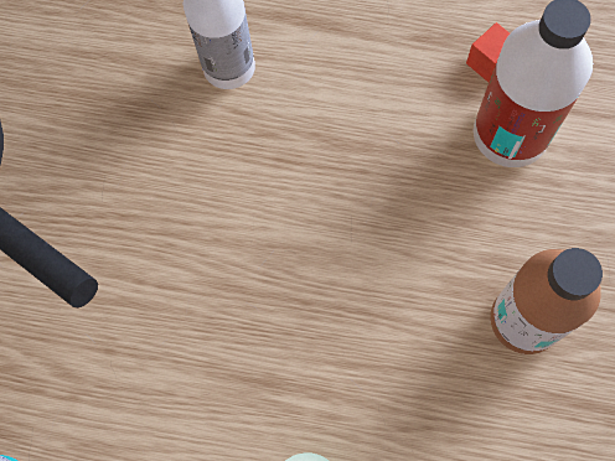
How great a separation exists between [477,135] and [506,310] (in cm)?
16.2

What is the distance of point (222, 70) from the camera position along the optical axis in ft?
2.078

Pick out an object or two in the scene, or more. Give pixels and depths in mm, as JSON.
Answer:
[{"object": "bottle", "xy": [535, 84], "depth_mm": 518}]

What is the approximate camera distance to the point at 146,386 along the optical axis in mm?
584

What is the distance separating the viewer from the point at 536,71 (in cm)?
51.3

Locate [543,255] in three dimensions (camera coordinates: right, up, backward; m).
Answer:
(0.155, -0.017, -0.499)

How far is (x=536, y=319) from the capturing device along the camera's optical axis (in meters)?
0.494

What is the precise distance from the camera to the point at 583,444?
55.8 cm

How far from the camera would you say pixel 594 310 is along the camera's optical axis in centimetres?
49.3

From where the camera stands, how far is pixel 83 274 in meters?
0.488

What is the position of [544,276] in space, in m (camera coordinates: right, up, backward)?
(0.150, -0.029, -0.481)

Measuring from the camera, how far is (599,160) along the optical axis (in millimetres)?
630
